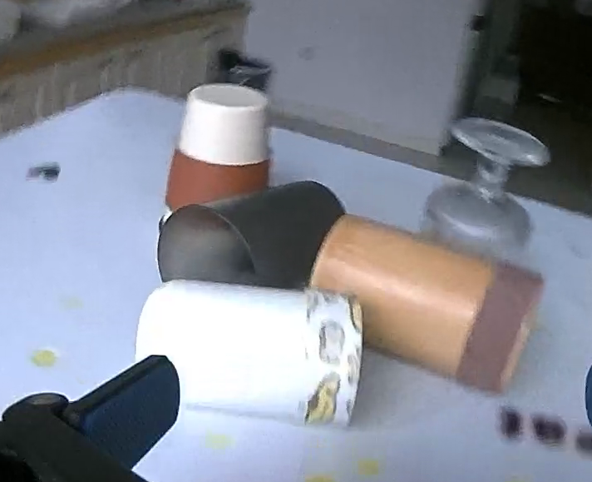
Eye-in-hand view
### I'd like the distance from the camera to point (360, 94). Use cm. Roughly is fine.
276 centimeters

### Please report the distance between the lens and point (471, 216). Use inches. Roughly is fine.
13 inches

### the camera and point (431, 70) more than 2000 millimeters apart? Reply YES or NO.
YES

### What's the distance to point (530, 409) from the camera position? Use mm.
305 millimeters

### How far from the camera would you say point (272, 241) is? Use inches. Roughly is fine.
12 inches

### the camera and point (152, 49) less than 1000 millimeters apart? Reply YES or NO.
NO

